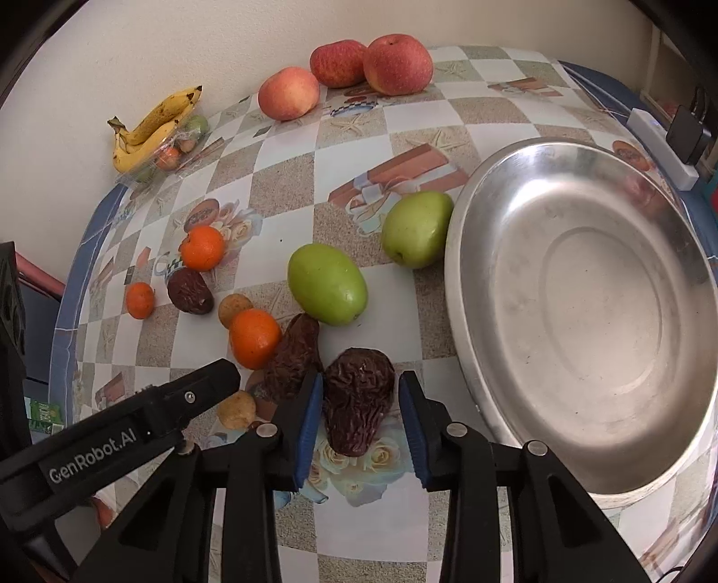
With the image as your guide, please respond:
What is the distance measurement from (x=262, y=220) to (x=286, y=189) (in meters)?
0.033

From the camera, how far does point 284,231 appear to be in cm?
19.9

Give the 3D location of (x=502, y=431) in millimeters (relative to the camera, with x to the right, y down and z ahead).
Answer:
(59, 50, 93)

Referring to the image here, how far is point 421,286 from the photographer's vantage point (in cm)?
15.7

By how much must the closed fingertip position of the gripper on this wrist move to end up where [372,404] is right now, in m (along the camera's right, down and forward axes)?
(0.006, 0.007, -0.010)

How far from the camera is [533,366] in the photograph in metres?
0.125

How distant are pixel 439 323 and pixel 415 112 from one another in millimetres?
198

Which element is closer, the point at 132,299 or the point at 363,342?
the point at 363,342

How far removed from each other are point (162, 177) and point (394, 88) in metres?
0.367

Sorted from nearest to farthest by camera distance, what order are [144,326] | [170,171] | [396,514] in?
[396,514] → [144,326] → [170,171]

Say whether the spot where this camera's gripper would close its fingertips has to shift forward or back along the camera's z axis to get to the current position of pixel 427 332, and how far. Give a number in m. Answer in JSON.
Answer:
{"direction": "forward", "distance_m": 0.019}

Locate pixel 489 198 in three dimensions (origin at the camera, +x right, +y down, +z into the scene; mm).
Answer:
(77, -64, 138)

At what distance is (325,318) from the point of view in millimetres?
145

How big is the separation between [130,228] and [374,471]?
1.422ft

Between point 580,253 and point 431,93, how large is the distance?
21.8 centimetres

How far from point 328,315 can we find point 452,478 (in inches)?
3.97

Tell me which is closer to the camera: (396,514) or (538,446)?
(538,446)

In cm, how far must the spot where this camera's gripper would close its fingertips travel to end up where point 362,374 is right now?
1.3

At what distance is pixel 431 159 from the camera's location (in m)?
0.179

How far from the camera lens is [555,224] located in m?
0.144

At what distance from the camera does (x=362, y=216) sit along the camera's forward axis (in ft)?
0.602

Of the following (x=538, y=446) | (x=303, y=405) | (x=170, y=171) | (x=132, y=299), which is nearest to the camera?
(x=538, y=446)

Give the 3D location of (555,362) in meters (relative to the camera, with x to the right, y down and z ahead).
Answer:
(0.110, 0.030, 0.122)

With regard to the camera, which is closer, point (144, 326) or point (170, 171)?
point (144, 326)

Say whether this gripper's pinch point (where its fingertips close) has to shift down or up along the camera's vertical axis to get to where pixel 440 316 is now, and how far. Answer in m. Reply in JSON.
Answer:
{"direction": "up", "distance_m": 0.032}

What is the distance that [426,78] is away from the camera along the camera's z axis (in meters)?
0.202

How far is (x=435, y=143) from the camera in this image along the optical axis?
18.2cm
